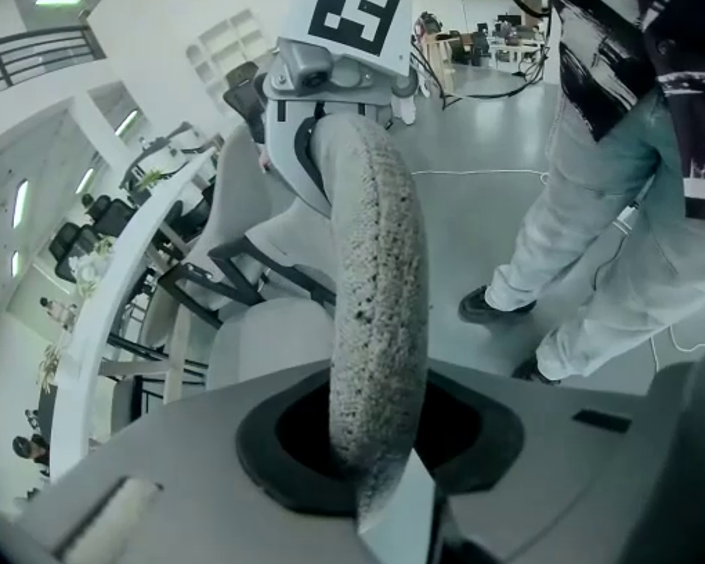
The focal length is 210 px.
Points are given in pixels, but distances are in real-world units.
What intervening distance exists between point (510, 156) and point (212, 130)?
359.8 centimetres

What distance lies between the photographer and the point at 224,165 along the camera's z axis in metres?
0.398

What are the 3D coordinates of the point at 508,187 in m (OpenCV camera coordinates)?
(0.951, -0.562, 0.997)

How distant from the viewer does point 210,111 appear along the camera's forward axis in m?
1.993

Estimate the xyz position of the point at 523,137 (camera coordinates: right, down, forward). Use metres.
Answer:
(1.420, -1.175, 1.160)

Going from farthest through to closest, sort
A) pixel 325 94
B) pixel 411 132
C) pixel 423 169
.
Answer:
pixel 411 132 → pixel 423 169 → pixel 325 94

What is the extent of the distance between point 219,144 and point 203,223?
1059mm

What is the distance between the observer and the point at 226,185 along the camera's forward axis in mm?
426

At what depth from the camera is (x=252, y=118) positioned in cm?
166.7

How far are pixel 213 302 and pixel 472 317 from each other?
914 millimetres

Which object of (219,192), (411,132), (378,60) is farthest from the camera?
(411,132)

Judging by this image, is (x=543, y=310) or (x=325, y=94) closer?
(x=325, y=94)

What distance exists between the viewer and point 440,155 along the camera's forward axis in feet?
4.494

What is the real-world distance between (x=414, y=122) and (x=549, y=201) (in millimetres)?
2188

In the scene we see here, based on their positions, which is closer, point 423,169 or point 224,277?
point 224,277

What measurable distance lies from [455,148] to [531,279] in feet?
4.652

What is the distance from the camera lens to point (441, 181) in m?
1.218

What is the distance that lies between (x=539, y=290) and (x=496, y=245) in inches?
18.06

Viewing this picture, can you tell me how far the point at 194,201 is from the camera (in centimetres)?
199.4

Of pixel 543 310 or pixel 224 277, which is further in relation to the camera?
pixel 543 310

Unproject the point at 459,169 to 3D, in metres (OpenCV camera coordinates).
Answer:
(0.749, -0.782, 1.220)

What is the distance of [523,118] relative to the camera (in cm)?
128.3

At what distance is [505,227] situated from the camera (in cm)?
89.1
